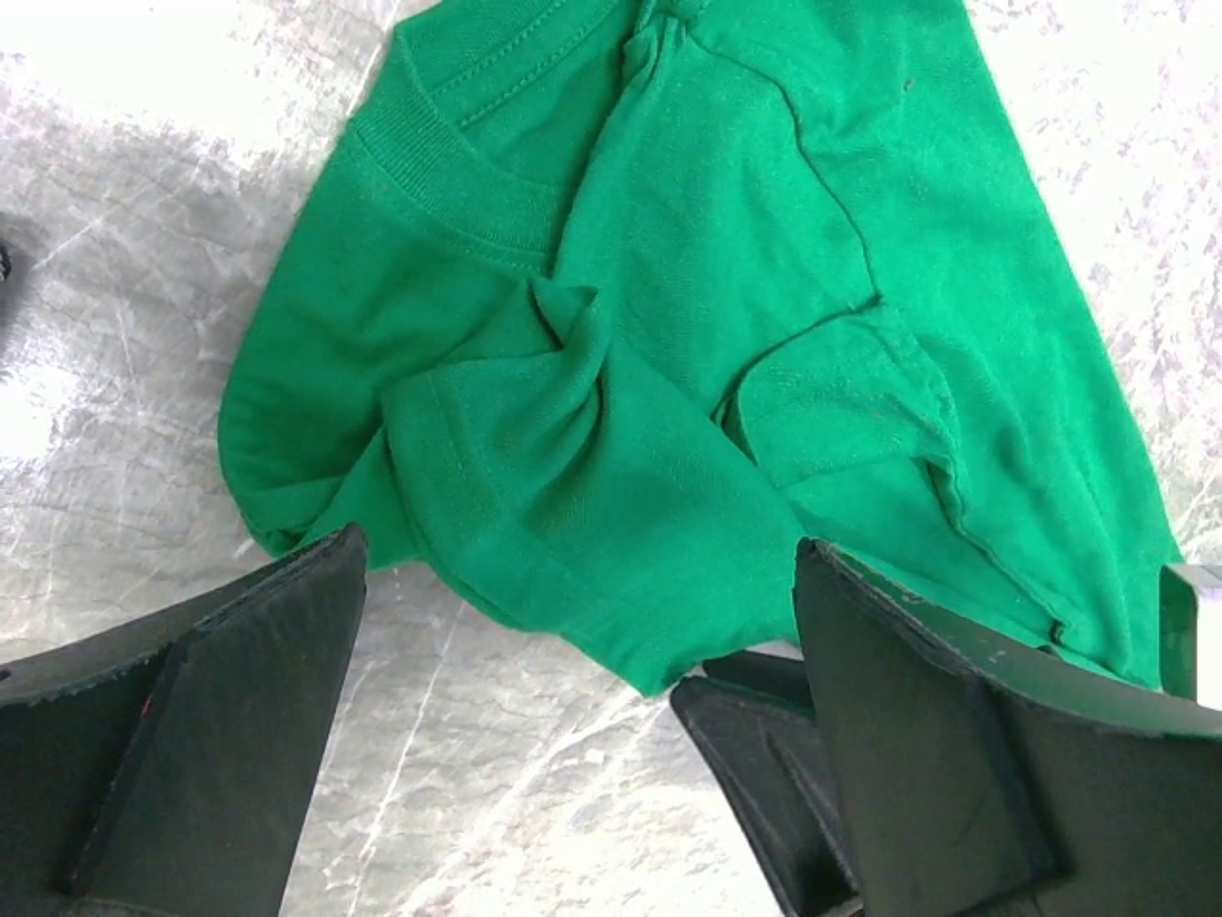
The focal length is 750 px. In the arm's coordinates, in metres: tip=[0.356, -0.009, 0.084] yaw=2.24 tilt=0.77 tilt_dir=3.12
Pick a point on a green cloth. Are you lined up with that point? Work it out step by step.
Green cloth: pixel (655, 295)
Where the gripper would land if lowered straight down: (505, 496)
Gap right in the picture ≈ 0.059 m
Gap up in the picture ≈ 0.042 m
Picture right, in the arm's axes = (cos(yaw), sin(yaw)) = (cos(2.24), sin(2.24)) = (-0.620, 0.784)
Picture up, in the arm's axes = (-sin(yaw), cos(yaw)) = (-0.784, -0.620)
Move = gap right × picture right + gap up × picture up = 0.059 × (-0.620, 0.784) + 0.042 × (-0.784, -0.620) = (-0.070, 0.020) m
New position = tip + move = (0.356, -0.009) + (-0.070, 0.020) = (0.286, 0.011) m
Distance to move = √((-0.070)² + 0.020²) = 0.073 m
Lined up (within 0.02 m)? 0.073 ≥ 0.02, so no
